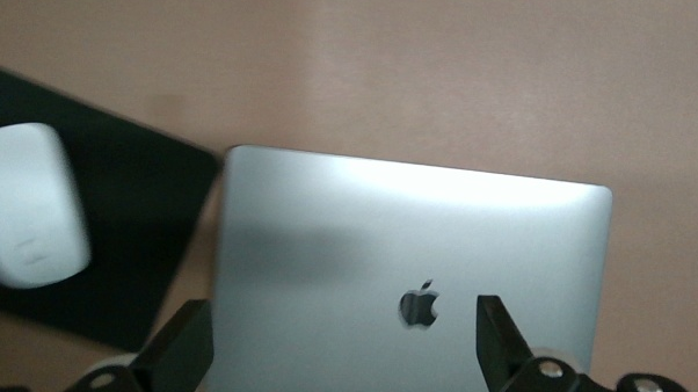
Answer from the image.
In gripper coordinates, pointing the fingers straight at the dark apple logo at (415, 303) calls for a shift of 4.2 cm right and 8.2 cm down.
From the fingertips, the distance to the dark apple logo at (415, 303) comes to 20.0 cm.
